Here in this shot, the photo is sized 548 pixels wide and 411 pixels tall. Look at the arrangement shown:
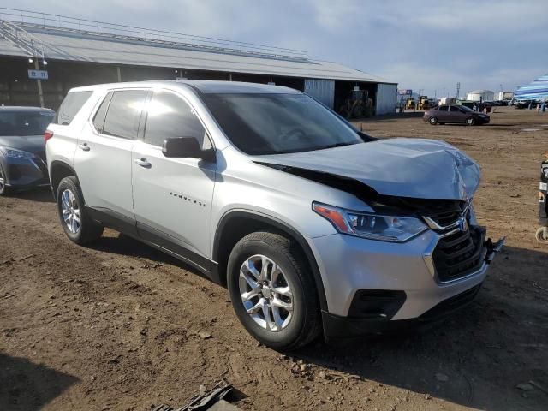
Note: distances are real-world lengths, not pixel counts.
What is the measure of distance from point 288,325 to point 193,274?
1851mm

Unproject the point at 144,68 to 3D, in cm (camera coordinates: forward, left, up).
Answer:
(3178, 909, 957)

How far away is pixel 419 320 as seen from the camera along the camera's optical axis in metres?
2.82

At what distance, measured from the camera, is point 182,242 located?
3.88 metres

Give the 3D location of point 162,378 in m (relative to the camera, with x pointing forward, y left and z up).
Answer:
(2.96, 0.73, -1.13)

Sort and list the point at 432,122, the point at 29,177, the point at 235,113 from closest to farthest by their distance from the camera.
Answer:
the point at 235,113
the point at 29,177
the point at 432,122

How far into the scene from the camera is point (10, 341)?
3.41 meters

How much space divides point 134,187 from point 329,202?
7.32ft

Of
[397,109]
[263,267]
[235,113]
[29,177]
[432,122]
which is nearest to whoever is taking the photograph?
[263,267]

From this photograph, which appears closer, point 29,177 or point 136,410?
point 136,410

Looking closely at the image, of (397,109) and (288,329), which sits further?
(397,109)

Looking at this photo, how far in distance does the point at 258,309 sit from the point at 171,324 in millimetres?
817

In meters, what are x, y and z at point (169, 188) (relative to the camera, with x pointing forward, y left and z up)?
(3.87, 0.90, 0.14)

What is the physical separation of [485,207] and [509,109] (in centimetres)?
7364

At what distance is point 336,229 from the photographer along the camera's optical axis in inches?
108

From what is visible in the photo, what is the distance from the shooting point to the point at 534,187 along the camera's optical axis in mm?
9133

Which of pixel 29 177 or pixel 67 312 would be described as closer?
pixel 67 312

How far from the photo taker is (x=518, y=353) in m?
3.22

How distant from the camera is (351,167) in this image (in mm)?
3045

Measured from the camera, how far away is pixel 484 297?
160 inches

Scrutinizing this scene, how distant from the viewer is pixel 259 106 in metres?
4.07

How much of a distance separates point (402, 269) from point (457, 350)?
103 centimetres

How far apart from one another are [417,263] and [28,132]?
8.86 meters
